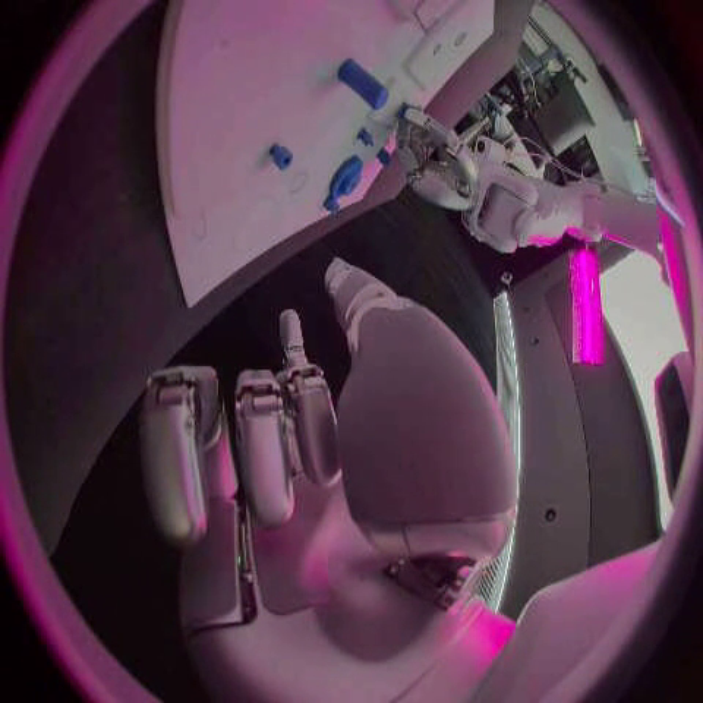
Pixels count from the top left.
The actual distance between point (479, 261) and point (314, 154) is close to 297.1 cm.
Point (232, 248) and point (284, 150) are 10.4 cm apart.
The range offset of point (368, 175) beyond point (314, 154) is 15.3 cm.
Along the depth axis, point (479, 261) lies beyond point (284, 150) by 217.8 cm.
Between point (232, 248) and point (191, 264), the one closer to the camera is point (191, 264).
Measured in 3D, the distance from point (242, 195) to point (368, 175) is 28.0 cm.
